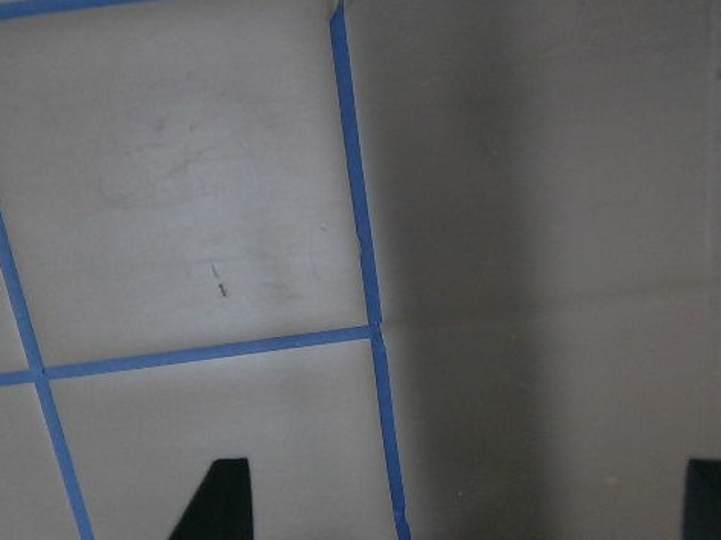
[request] What's nearer the camera in this picture, pixel (547,519) or pixel (239,214)?
[reply] pixel (239,214)
[request] From the camera, how far is pixel (260,249) (cm)? Number only.
[reply] 49.0
[request] Give me the direct distance from pixel (239,214) to pixel (547,519). I need it in cm. Number only.
[reply] 33.6
[request] what is distance of pixel (115,241) to the camera
I need it in cm. Number only.
[reply] 48.9
